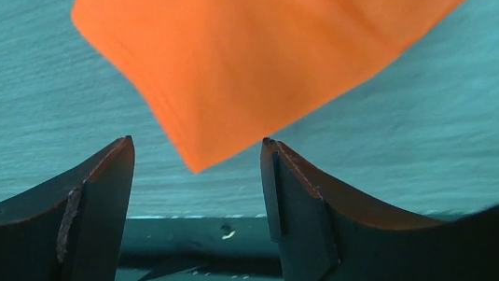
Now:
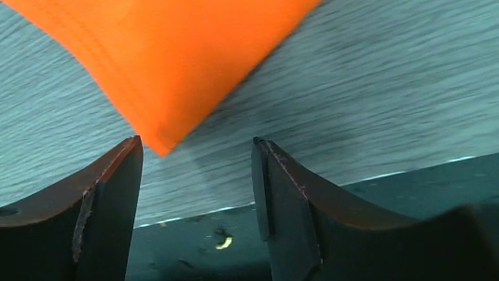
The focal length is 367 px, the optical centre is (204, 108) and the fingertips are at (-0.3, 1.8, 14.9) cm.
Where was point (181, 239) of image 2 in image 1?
[196, 227]
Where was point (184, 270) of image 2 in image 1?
[196, 249]
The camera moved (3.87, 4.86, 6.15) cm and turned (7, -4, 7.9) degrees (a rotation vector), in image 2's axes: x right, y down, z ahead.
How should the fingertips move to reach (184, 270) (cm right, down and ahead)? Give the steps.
In image 1: (196, 249)
Lens distortion: small
Without the rotation = (196, 249) rotated by (-7, 4, -7.9) degrees = (246, 302)
Disparity in x = 246 - 184 = 62 px
Pixels from centre = 246 - 204 = 42 px
Depth = (focal length · move right - pixels from centre · move ahead) / disparity = (367 · 3.87 - 42 · 6.15) / 62 = (1420.29 - 258.3) / 62 = 1161.99 / 62 = 18.7 cm
Right of the camera = (x - centre x) · depth / focal length = (184 - 204) · 18.7 / 367 = -1.0 cm
Down from the camera = (y - centre y) · depth / focal length = (270 - 108) · 18.7 / 367 = 8.3 cm
Offset = (right, down, depth) - fingertips = (-1.0, 8.3, 18.7) - (-0.3, 1.8, 14.9) = (-0.7, 6.5, 3.8) cm
Would closing now pinch that exact spot? no
